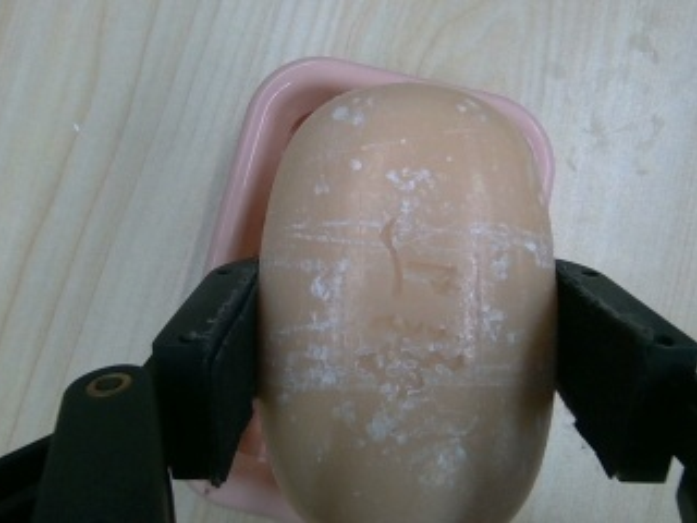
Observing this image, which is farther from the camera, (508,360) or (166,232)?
(166,232)

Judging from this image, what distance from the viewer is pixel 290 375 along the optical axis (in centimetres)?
7.7

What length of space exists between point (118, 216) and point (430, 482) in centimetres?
13.5

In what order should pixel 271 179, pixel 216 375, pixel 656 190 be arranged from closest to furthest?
pixel 216 375
pixel 271 179
pixel 656 190

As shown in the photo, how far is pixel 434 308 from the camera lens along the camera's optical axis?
0.074 meters

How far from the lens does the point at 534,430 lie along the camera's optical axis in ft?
0.261

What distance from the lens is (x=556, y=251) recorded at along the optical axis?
0.155 meters

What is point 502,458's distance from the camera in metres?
0.075

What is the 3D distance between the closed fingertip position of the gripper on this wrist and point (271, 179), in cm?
4.9

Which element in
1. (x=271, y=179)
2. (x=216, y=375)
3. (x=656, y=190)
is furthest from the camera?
(x=656, y=190)

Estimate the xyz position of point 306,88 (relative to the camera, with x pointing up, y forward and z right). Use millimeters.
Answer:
(48, 132, -12)

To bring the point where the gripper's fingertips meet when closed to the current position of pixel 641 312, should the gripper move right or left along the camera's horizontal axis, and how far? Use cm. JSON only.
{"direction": "right", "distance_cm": 3.4}

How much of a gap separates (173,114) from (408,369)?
0.130 m

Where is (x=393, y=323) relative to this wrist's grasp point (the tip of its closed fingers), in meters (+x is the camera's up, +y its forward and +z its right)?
(-0.002, -0.040, -0.005)

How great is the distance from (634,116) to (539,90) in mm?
34

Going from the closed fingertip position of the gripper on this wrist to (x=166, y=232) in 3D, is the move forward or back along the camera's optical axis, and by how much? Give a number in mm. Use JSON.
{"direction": "forward", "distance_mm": 46}

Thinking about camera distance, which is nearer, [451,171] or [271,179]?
[451,171]

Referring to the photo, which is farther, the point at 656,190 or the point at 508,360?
the point at 656,190

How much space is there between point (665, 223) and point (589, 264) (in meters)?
0.030

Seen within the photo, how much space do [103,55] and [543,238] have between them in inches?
6.20

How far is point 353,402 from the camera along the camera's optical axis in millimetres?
73

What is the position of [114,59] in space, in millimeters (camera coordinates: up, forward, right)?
(69, 163, -80)

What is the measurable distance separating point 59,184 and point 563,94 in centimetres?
17.3

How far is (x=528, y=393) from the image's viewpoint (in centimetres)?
7.7

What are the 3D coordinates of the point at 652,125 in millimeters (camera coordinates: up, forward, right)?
(46, 157, 103)

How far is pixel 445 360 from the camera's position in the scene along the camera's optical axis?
7.3 centimetres

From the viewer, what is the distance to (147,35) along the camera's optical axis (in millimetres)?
163
